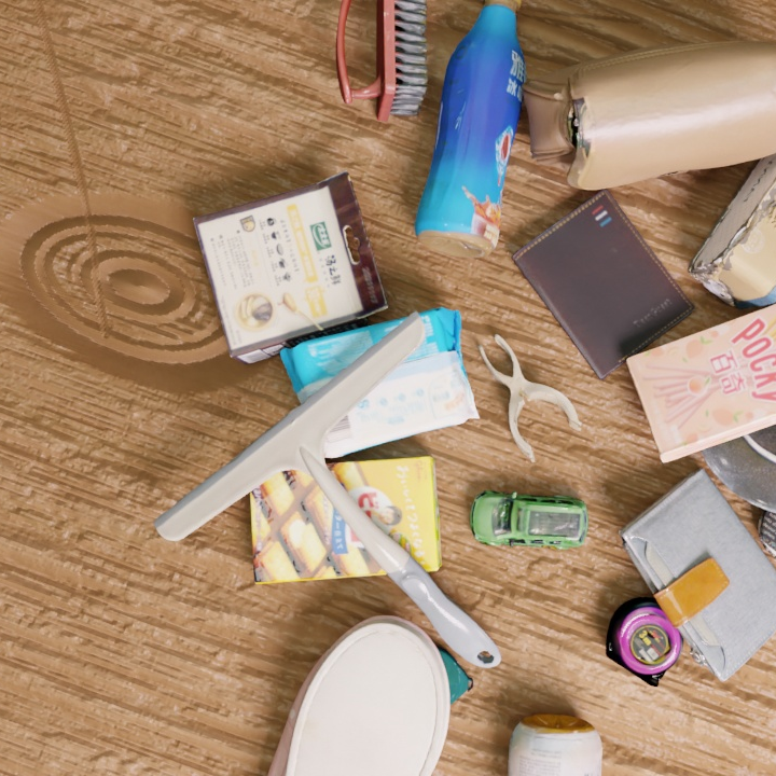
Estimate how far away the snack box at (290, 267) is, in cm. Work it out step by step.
Endpoints: (213, 293), (370, 245)
Physical span ≈ 12.6 cm
Span in the image = sqrt((370 - 213)^2 + (293 - 245)^2) = 164 px
Focal length ≈ 990 px
Depth = focal length * physical span / span in the image = 990 * 12.6 / 164 = 76.1 cm
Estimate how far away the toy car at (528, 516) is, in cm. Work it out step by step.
Endpoints: (470, 516), (588, 524)
Physical span ≈ 9.0 cm
Span in the image = sqrt((588 - 470)^2 + (524 - 516)^2) = 118 px
Depth = focal length * physical span / span in the image = 990 * 9.0 / 118 = 75.5 cm
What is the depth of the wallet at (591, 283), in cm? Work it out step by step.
Endpoints: (556, 222), (648, 346)
Physical span ≈ 12.3 cm
Span in the image = sqrt((648 - 556)^2 + (346 - 222)^2) = 154 px
Depth = focal length * physical span / span in the image = 990 * 12.3 / 154 = 79.1 cm
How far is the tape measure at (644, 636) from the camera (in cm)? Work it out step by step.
Endpoints: (612, 615), (678, 659)
Physical span ≈ 6.0 cm
Span in the image = sqrt((678 - 612)^2 + (659 - 615)^2) = 79 px
Depth = focal length * physical span / span in the image = 990 * 6.0 / 79 = 75.2 cm
